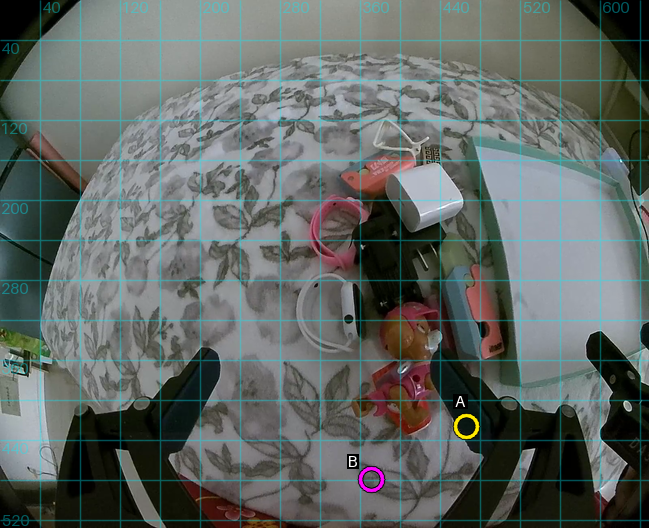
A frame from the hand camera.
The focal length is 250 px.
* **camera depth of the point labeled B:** 14.2cm
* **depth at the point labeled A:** 6.8cm
